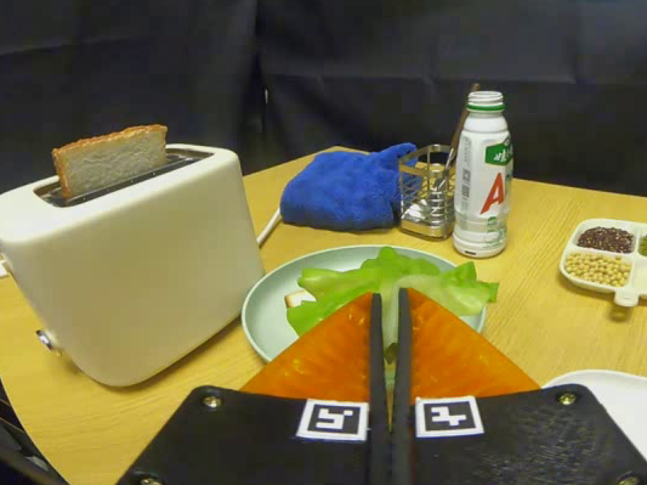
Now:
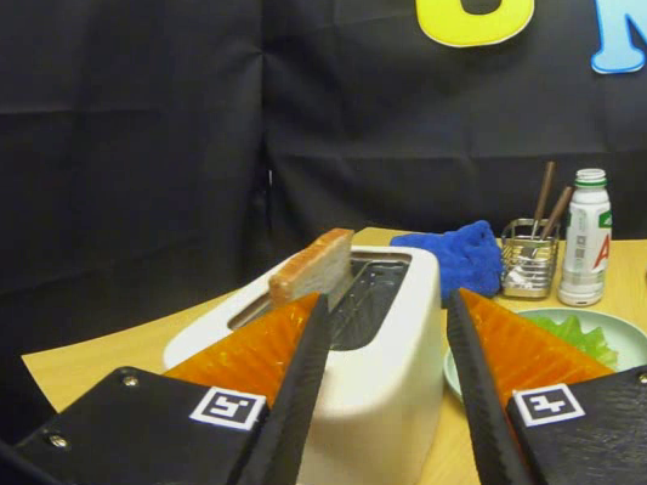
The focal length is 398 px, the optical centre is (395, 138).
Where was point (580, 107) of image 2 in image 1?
[552, 32]
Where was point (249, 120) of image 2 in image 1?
[244, 44]
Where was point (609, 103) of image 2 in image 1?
[585, 29]
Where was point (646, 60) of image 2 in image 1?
out of view
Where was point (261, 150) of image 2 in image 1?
[254, 69]
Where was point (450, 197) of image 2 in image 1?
[416, 119]
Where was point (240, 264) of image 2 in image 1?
hidden
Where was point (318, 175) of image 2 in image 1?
[302, 93]
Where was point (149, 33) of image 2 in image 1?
out of view
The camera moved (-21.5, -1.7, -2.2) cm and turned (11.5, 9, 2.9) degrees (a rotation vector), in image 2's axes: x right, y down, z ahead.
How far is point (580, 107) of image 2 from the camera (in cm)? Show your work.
Match in image 1: (552, 32)
Lens distortion: too large to triangulate
Depth by eye ≈ 75.1 cm
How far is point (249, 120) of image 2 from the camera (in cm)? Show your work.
Match in image 1: (244, 44)
Lens distortion: too large to triangulate
Depth by eye ≈ 106.0 cm
